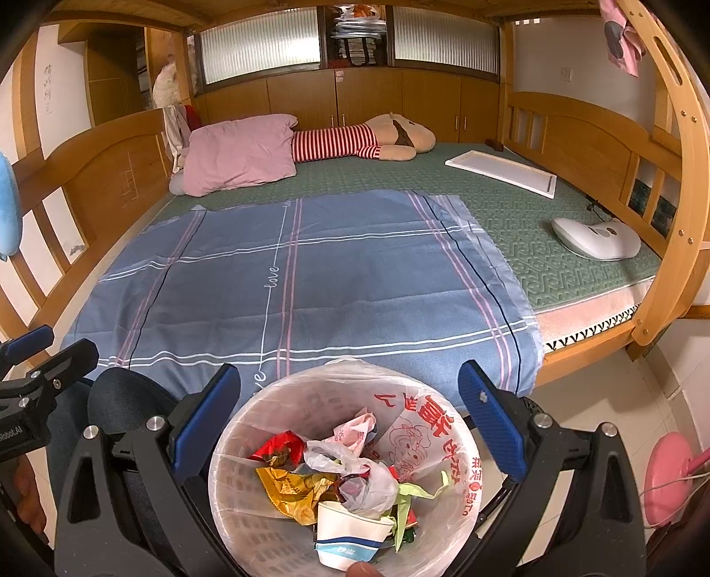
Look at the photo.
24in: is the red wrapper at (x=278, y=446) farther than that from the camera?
No.
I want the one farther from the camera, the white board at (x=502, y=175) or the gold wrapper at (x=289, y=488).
The white board.
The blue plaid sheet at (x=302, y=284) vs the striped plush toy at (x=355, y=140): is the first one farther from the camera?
No.
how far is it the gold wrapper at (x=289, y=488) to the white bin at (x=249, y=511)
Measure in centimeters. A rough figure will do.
6cm.
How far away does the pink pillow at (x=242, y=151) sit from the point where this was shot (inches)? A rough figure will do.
38in.
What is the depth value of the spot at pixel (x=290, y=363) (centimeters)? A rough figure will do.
37cm.
